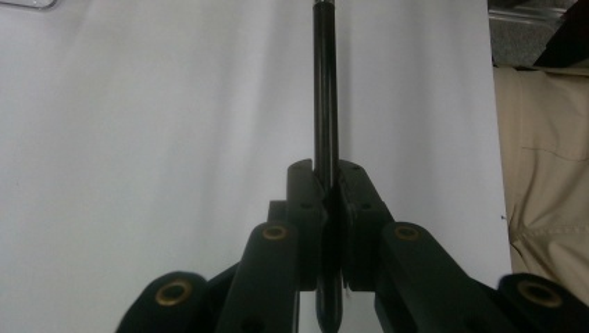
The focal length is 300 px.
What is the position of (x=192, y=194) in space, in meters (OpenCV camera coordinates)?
(-0.057, 0.016, 0.166)

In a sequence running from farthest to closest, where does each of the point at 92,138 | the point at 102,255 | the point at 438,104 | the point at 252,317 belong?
1. the point at 438,104
2. the point at 92,138
3. the point at 102,255
4. the point at 252,317

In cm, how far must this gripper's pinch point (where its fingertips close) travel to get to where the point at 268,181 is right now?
6.3

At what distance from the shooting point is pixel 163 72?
193 millimetres

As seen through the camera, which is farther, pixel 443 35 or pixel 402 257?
pixel 443 35

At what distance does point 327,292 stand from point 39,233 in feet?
0.513

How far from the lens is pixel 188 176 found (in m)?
0.170

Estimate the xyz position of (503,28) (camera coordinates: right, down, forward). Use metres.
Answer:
(0.787, -0.523, 1.127)

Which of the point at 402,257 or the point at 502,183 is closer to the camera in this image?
the point at 402,257

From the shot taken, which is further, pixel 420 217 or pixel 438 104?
pixel 438 104

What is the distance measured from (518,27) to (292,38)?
4.364ft

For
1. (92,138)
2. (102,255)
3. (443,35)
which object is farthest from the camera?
(443,35)

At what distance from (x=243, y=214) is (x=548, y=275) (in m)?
0.271

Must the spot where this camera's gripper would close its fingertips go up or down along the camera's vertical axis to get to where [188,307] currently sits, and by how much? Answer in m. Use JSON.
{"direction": "down", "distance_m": 0.018}

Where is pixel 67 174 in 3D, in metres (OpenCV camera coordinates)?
(-0.127, 0.004, 0.167)

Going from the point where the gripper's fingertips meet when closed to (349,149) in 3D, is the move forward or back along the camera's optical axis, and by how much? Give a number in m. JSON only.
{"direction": "forward", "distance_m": 0.068}

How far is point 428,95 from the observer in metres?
0.198

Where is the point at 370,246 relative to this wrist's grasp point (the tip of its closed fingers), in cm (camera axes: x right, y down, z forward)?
(0.8, 1.2, -4.1)

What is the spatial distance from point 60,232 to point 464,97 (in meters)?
0.252

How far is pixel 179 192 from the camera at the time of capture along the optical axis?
16.7 centimetres

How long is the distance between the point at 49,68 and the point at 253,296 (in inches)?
8.66

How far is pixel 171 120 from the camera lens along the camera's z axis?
182 mm

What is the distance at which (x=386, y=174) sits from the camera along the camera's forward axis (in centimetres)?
17.7

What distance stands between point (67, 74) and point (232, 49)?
10.5 centimetres

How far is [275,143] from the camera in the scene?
0.590 ft

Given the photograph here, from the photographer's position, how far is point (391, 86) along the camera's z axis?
0.652ft

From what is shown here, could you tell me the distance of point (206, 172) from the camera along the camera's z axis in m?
0.171
